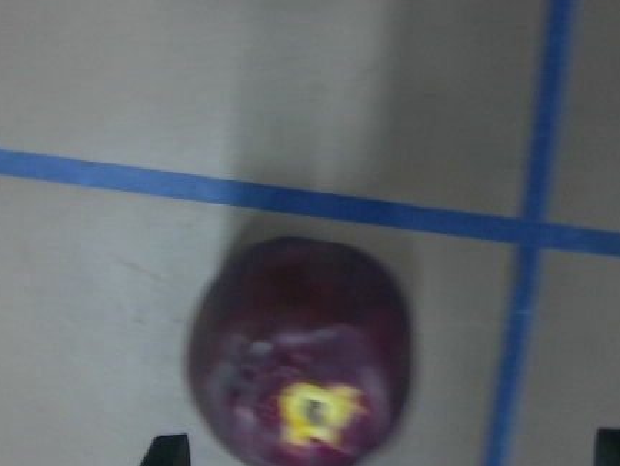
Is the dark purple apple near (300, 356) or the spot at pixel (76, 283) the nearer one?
The dark purple apple near (300, 356)
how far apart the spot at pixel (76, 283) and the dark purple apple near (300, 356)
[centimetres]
~11.4 cm
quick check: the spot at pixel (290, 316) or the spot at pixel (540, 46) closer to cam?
The spot at pixel (290, 316)
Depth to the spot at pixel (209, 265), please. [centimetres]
~25.9 cm
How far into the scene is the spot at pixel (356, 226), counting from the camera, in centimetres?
~25.4 cm
